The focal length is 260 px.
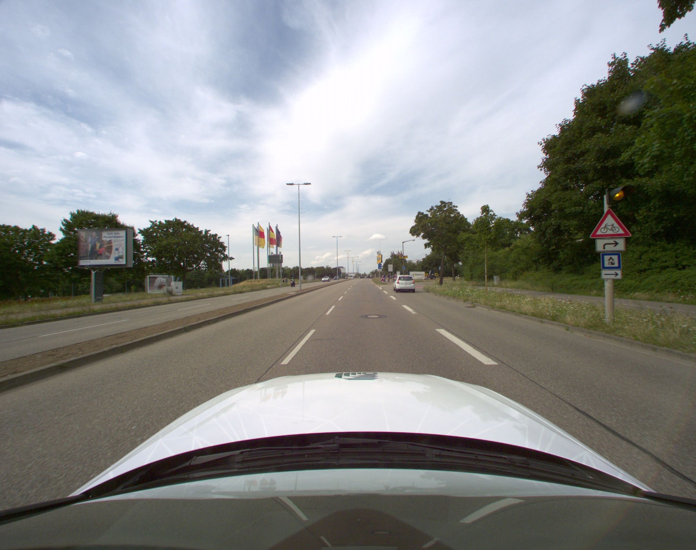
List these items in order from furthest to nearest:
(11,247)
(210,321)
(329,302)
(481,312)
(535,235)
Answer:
(11,247), (535,235), (329,302), (481,312), (210,321)

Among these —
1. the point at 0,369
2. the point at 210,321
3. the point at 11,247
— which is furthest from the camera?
the point at 11,247

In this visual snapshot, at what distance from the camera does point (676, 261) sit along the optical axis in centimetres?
1102

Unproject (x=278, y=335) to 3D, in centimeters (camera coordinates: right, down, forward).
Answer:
(-195, 159, 678)

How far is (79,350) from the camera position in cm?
499

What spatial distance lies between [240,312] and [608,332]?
11.5 meters

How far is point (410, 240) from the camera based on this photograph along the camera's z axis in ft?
164

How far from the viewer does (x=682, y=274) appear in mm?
10509

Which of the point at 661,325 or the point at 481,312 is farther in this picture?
the point at 481,312

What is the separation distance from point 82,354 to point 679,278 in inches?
749

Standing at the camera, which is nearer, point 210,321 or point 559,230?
point 210,321

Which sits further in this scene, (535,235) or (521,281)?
(521,281)

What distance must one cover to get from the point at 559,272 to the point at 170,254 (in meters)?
48.4

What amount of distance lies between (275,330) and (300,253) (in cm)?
1811

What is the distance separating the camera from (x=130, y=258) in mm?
19275

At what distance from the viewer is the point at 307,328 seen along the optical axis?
7.74m

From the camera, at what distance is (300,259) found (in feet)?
81.9

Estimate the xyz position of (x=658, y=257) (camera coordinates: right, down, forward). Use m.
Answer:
(13.75, -0.71, 11.71)

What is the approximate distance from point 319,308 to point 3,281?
55.7 meters

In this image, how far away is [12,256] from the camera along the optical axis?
119ft

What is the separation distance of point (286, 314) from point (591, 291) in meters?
15.9

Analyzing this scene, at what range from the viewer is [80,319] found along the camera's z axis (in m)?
12.7

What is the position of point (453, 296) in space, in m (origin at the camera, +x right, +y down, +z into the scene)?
(6.34, 1.44, 16.33)
